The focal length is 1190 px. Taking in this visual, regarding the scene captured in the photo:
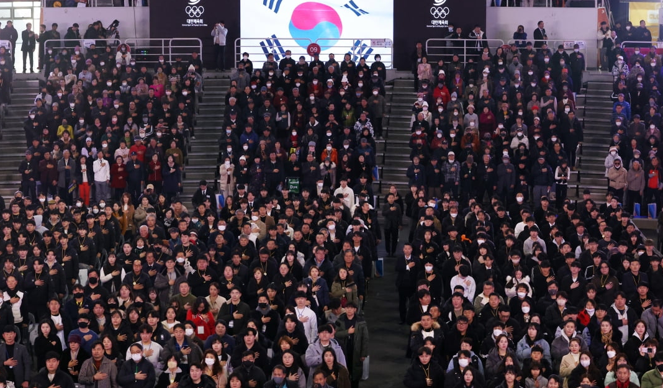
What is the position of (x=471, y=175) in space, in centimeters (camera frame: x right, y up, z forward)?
(305, 41, 2596)

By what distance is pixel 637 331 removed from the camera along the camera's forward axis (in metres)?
16.7

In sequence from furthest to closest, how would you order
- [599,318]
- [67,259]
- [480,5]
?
[480,5] > [67,259] > [599,318]

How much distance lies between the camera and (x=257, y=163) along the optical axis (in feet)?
84.9

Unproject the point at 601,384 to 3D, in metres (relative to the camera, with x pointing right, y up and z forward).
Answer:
(3.52, -2.49, 15.53)

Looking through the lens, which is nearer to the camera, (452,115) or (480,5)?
(452,115)

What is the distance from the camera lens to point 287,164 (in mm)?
26437

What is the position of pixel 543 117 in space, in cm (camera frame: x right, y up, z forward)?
(494, 179, 2773)

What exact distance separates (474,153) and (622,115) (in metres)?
4.14

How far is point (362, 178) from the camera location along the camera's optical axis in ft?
81.9

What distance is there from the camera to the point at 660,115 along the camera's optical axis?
27577 millimetres

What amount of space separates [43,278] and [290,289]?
4063 millimetres

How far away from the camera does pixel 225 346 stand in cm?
1618

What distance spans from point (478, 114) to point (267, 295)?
475 inches

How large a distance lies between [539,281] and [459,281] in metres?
1.30

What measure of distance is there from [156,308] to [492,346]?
4.99 meters

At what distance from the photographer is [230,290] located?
719 inches

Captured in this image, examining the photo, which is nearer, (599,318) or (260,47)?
(599,318)

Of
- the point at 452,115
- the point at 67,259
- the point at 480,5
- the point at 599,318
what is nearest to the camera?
the point at 599,318

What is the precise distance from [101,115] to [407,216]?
7926 mm

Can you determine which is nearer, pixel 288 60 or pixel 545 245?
pixel 545 245

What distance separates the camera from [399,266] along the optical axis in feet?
65.0

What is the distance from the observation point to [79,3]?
3481 cm
